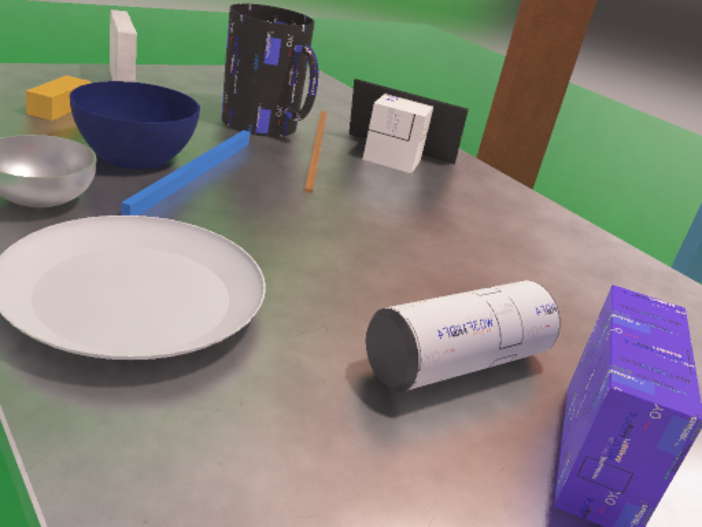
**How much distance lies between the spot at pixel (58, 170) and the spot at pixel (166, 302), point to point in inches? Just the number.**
8.2

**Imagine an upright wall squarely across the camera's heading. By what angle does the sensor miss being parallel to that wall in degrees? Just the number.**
29

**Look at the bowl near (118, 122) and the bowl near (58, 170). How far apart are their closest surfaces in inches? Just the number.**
1.2

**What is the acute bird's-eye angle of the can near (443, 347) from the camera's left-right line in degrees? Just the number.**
32

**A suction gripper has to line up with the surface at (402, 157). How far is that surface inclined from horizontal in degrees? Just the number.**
90

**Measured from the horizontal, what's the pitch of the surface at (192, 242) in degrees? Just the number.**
31

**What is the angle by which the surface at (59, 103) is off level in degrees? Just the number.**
89

